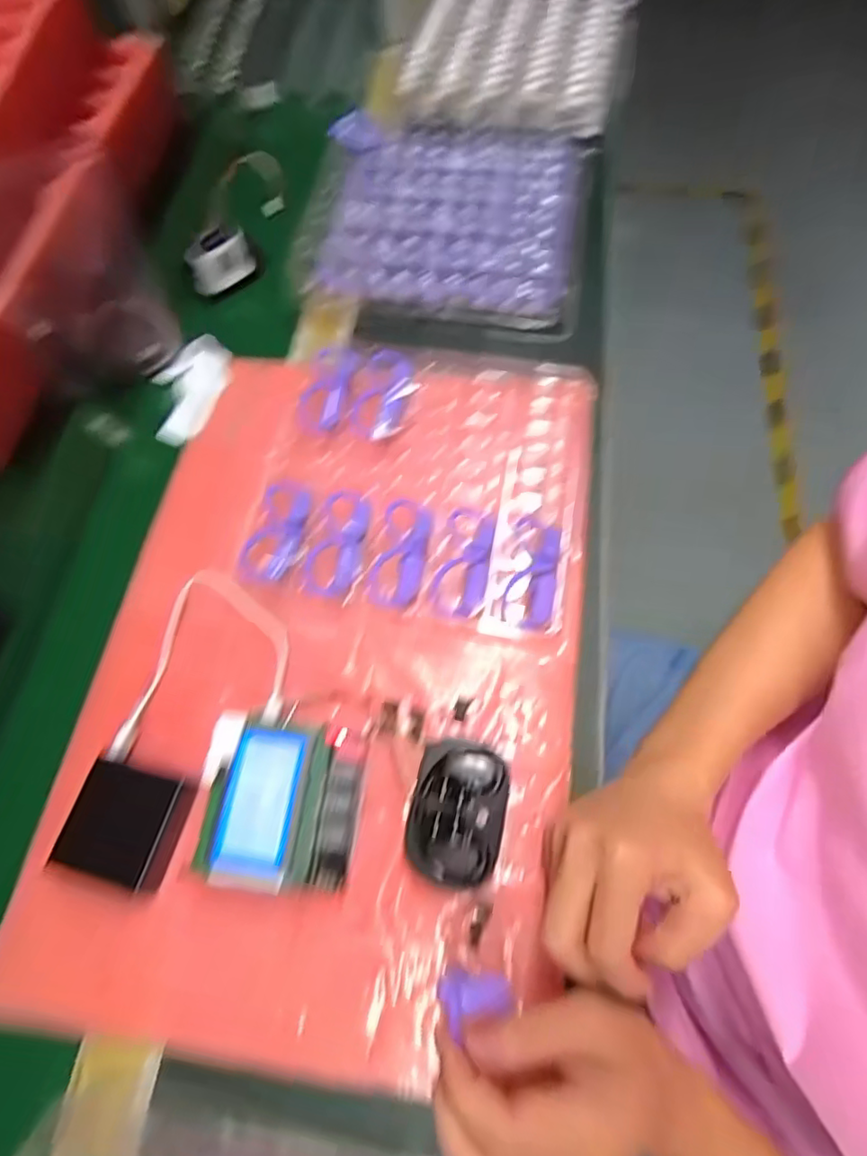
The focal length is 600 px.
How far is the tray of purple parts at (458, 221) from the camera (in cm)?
59.0
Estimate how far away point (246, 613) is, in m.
0.413
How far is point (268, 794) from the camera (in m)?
0.356
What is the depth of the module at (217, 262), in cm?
61.0
